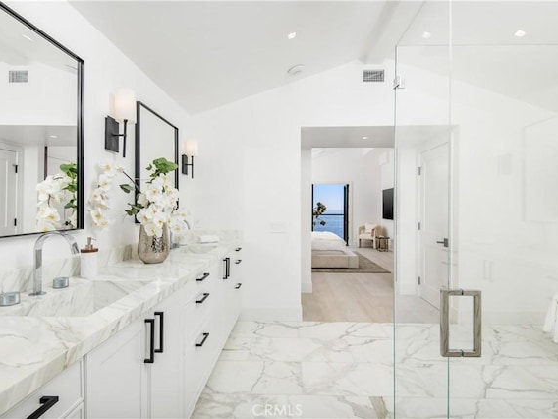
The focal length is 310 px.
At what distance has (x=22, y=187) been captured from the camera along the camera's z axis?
128 centimetres

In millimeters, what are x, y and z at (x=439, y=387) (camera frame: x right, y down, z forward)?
(783, 864, 1504)

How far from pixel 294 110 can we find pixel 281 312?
2.21 m

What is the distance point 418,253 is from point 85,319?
1.56 meters

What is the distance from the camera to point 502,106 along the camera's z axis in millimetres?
1261

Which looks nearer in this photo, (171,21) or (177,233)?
(171,21)

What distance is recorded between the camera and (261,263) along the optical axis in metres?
3.43

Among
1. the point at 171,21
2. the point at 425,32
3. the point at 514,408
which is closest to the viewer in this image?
the point at 514,408

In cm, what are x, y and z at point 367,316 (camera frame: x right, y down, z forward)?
(102, 122, 353)

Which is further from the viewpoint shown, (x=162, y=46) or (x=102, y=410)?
(x=162, y=46)

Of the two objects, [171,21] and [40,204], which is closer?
[40,204]

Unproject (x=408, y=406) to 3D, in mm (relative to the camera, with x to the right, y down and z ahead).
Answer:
(723, 1102, 1728)

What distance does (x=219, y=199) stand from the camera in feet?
11.3

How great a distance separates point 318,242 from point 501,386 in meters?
6.00

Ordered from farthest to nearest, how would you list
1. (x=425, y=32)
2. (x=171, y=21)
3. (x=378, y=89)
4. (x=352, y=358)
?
(x=378, y=89), (x=352, y=358), (x=171, y=21), (x=425, y=32)

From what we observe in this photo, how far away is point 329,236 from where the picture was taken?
808 centimetres

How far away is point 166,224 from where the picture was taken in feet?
6.73

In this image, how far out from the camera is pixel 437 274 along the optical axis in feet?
4.88

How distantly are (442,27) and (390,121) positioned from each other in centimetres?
189

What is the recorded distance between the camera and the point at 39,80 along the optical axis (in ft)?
4.45

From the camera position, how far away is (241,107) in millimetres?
3399

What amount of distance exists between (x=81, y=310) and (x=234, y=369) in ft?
4.35

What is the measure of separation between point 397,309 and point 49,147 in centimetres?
205
